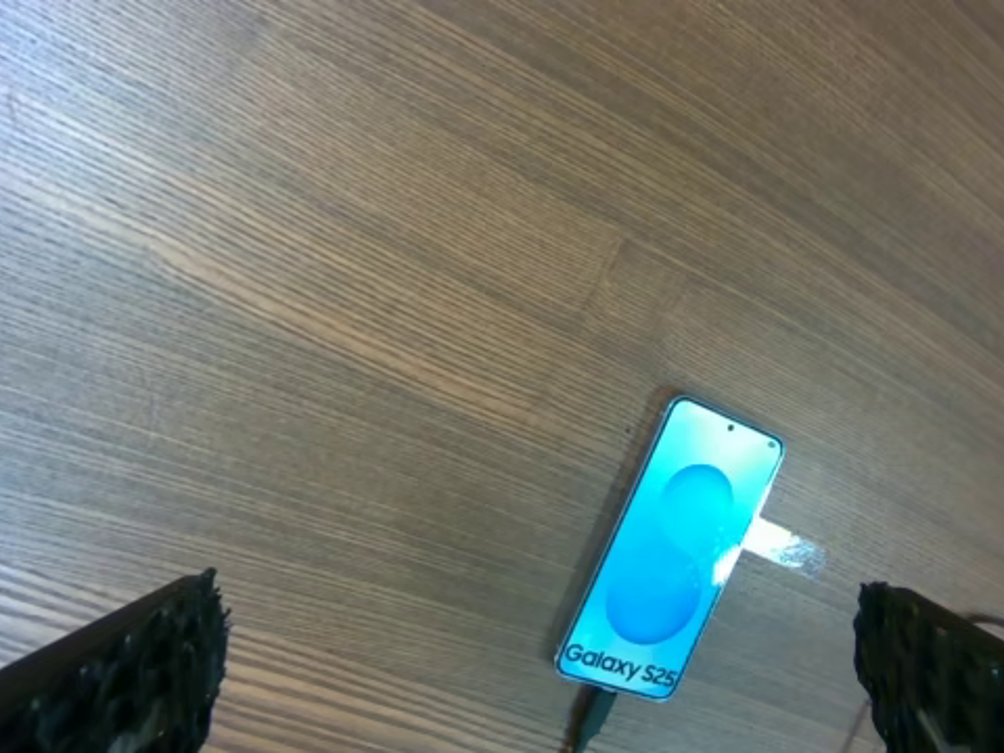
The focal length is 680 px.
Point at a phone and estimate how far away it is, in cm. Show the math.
Pixel: (712, 463)
Edges: (610, 689), (731, 418)
Size in pixels = √((731 - 610)² + (689 - 418)²) = 297 px
Real size ≈ 14.5 cm
Distance = focal length · real size / size in pixels = 680 · 14.5 / 297 = 33.2 cm
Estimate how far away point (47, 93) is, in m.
0.232
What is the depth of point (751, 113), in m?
0.317
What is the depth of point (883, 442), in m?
0.371
